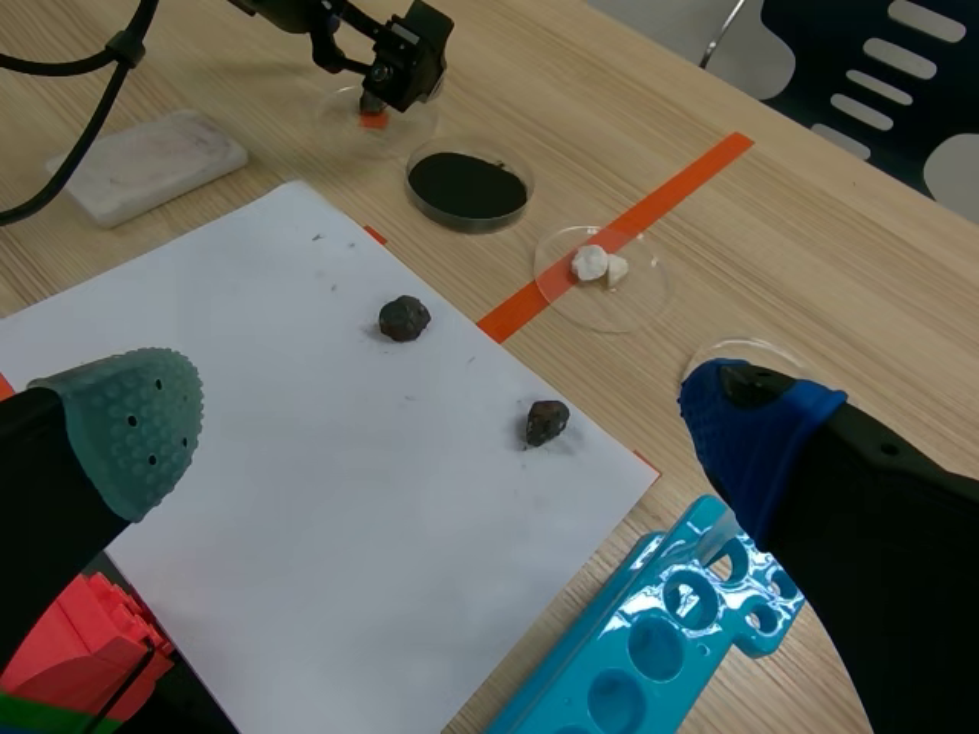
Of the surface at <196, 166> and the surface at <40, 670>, the surface at <196, 166> is lower.
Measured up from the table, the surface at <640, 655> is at 69 mm.
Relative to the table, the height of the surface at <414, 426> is 0 mm.
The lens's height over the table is 282 mm.
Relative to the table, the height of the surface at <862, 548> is 212 mm.
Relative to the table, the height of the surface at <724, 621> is 73 mm.
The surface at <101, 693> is 22 mm above the table.
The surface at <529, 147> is 0 mm above the table.
